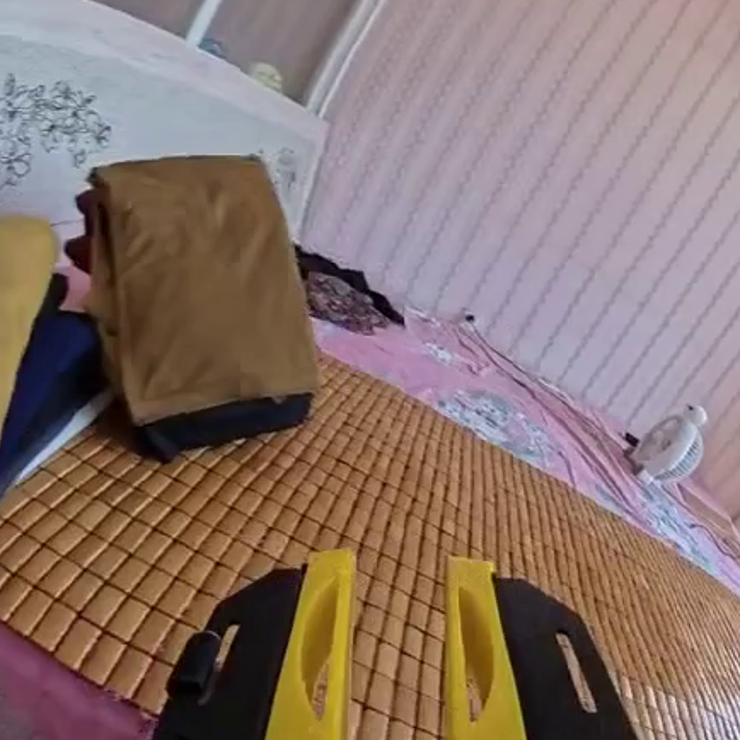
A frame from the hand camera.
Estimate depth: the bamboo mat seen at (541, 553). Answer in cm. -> 65.9 cm
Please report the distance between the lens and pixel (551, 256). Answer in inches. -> 76.1 in
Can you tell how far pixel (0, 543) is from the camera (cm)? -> 31.7 cm
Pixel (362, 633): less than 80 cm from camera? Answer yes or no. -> yes
